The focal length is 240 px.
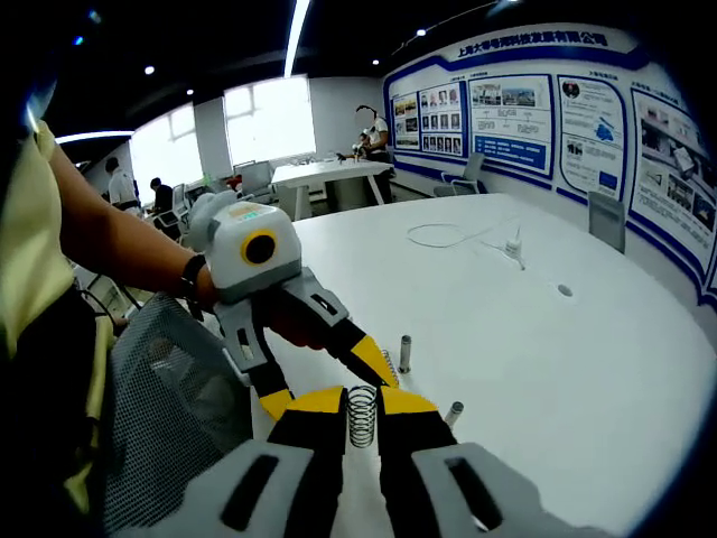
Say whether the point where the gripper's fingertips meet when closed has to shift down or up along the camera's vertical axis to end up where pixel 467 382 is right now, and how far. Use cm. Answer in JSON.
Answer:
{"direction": "down", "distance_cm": 6.8}

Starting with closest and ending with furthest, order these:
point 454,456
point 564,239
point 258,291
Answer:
1. point 454,456
2. point 258,291
3. point 564,239

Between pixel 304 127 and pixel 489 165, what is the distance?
3.29m

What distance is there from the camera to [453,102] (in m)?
2.29

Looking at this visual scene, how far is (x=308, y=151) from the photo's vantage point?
3944mm

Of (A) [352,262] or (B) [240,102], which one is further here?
(B) [240,102]

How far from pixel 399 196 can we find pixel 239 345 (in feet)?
13.62

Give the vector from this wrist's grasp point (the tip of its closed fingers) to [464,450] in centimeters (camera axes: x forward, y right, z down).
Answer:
(-7.5, 2.5, -1.2)

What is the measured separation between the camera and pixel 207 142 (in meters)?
3.18

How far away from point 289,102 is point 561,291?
4.77m

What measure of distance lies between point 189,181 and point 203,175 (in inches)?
12.80

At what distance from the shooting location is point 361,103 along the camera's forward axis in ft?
12.26

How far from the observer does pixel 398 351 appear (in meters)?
0.31

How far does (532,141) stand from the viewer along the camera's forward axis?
1.55 m

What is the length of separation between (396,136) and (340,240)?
4.28 metres

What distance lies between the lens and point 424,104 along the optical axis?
283.5cm

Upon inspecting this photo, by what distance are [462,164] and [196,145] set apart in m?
4.56

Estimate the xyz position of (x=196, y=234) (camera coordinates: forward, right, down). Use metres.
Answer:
(0.141, -0.122, -0.032)

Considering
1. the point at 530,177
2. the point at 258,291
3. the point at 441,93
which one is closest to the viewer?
the point at 258,291

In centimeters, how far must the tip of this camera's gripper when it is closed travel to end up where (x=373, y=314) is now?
25.1

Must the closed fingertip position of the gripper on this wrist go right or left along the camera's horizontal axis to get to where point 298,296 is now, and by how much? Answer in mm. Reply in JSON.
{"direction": "left", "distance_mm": 55}

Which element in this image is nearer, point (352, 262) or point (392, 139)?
point (352, 262)

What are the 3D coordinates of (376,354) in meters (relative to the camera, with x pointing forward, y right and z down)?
(0.164, 0.010, 0.056)

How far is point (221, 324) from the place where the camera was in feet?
0.50

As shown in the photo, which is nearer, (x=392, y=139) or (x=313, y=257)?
(x=313, y=257)

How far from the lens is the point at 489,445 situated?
177 mm

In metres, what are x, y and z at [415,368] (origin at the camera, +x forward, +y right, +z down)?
(0.282, 0.067, 0.115)
